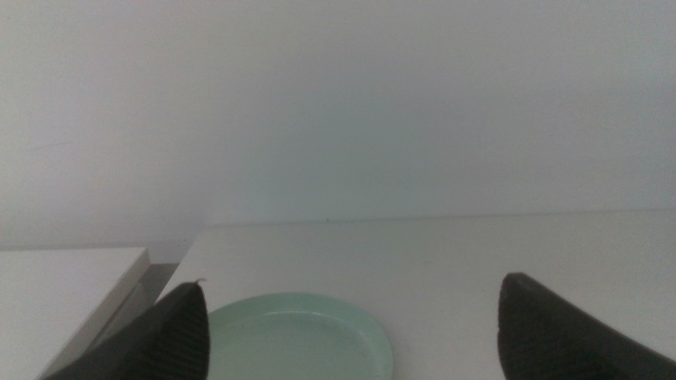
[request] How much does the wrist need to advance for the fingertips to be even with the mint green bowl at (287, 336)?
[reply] 24.9 centimeters
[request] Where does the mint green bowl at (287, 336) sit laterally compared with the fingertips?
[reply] left 4.9 centimeters
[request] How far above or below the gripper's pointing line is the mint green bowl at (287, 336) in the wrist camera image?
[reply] down 20.8 centimeters
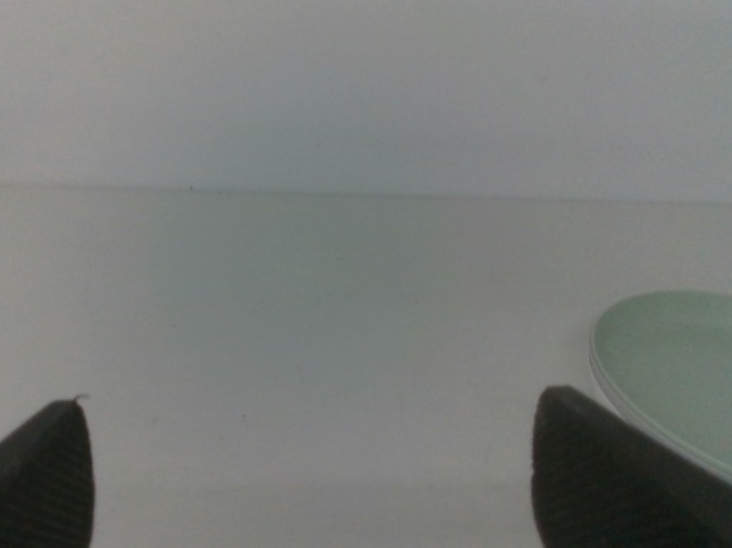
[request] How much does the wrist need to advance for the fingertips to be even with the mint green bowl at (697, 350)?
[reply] 28.5 centimeters
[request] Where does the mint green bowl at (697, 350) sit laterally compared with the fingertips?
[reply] right 24.2 centimeters
